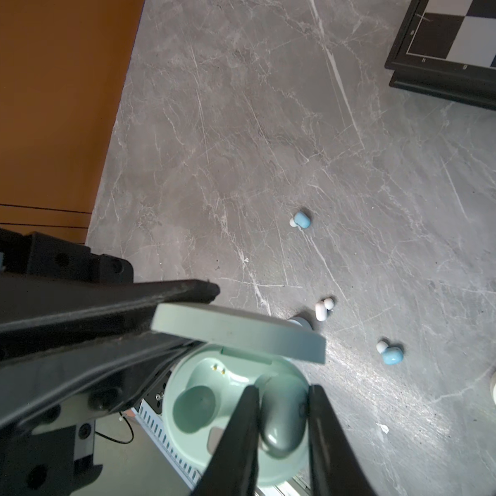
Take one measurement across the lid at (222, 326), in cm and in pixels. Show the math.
True size ≈ 5.3 cm
Opposite edges: (155, 312), (325, 348)
Apparent size = √((325 − 155)² + (348 − 312)²) = 174 px
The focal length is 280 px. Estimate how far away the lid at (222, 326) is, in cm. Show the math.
Distance from the camera = focal length × true size ÷ apparent size = 280 × 5.3 ÷ 174 = 8.5 cm
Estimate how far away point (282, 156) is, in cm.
37.2
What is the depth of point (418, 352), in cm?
29.0
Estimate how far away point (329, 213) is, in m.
0.339
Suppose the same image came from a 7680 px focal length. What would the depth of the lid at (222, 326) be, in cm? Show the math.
Distance from the camera = focal length × true size ÷ apparent size = 7680 × 5.3 ÷ 174 = 233.9 cm
